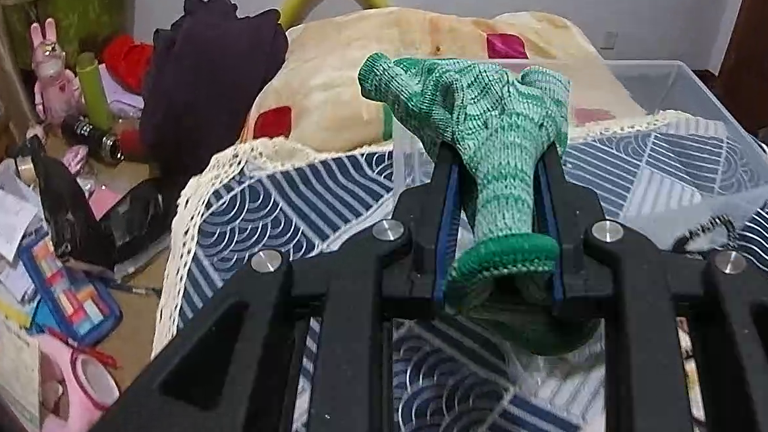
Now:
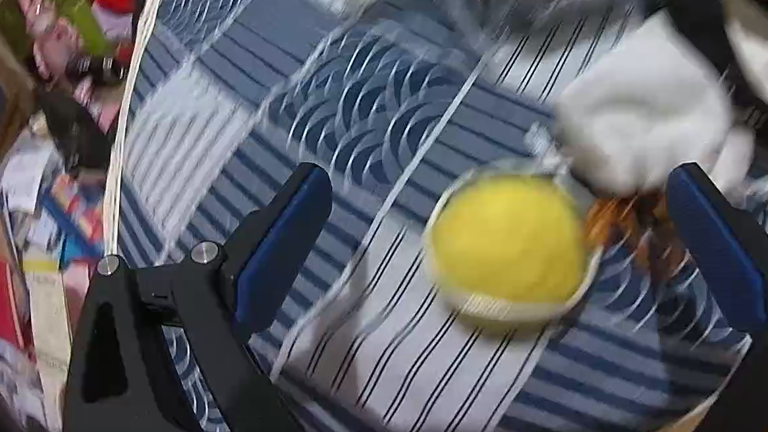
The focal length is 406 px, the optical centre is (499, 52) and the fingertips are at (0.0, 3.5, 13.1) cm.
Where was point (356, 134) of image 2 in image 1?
[414, 427]
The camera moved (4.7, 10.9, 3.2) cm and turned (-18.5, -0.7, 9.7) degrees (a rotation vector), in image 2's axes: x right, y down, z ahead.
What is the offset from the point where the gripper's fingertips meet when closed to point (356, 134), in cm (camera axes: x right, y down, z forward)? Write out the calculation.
Same point in image 1: (414, 427)
Lens distortion: noticeable, but triangulation still works here
Corrected for the turn = (414, 427) rotated by (18.5, 0.7, -9.7) degrees = (477, 241)
Disparity in x = 477 - 356 = 121 px
Pixels from centre = 477 - 499 = -22 px
Depth = (focal length * move right - pixels from centre * move ahead) / disparity = (406 * 4.7 - (-22) * 3.2) / 121 = (1908.2 - (-70.4)) / 121 = 1978.6 / 121 = 16.4 cm
Right of the camera ~ -6.1 cm
Down from the camera ~ 3.5 cm
Offset = (right, down, depth) - fingertips = (-6.1, 3.5, 16.4) - (0.0, 3.5, 13.1) = (-6.1, 0.0, 3.3) cm
Is that point where the fingertips would close? no
